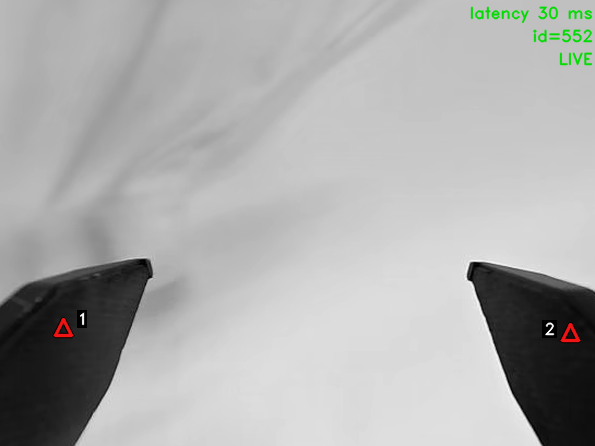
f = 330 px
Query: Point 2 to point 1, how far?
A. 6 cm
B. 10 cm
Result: B
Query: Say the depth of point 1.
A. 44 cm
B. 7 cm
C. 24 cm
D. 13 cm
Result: B
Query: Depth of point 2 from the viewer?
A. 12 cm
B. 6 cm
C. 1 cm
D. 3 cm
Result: B
